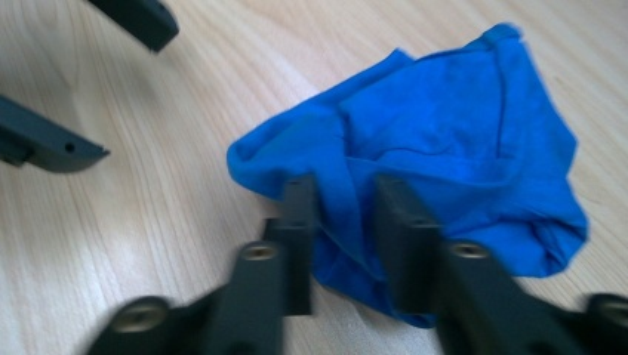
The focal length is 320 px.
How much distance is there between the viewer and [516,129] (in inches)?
4.17

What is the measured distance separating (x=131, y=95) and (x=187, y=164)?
0.052 metres

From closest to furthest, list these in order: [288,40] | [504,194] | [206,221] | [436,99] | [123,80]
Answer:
[504,194] → [436,99] → [206,221] → [123,80] → [288,40]

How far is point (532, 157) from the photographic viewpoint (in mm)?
105

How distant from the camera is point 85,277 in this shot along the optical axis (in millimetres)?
124

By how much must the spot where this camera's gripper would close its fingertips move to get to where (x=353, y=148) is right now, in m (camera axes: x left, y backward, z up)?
(-0.005, -0.001, 0.017)

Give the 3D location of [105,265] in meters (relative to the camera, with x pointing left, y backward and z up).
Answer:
(0.083, -0.127, -0.035)

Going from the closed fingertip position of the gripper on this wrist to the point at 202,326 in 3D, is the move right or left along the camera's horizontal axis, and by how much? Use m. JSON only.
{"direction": "left", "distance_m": 0.030}

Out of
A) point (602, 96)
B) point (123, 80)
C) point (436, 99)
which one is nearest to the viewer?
point (436, 99)

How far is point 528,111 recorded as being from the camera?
0.112 m

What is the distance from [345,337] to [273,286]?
8.7 centimetres

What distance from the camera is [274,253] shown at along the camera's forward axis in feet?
0.219

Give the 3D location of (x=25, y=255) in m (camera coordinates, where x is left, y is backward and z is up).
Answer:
(0.112, -0.124, -0.030)

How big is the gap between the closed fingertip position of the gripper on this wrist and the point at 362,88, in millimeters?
51

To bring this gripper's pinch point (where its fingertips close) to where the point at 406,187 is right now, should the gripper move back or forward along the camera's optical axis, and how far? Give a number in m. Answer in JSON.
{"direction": "back", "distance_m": 0.023}

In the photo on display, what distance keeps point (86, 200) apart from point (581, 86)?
321 millimetres

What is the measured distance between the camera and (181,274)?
131 mm

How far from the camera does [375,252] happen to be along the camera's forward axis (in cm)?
9.4

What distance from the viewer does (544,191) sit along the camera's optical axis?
99 mm

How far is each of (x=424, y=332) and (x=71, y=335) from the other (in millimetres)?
136

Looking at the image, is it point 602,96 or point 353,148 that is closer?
point 353,148

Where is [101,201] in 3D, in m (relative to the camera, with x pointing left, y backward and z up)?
(0.092, -0.138, -0.011)

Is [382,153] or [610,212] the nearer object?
[382,153]

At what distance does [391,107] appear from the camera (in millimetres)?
119

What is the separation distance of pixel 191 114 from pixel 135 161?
0.120 feet

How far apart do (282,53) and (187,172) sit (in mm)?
96

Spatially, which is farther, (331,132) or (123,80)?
(123,80)
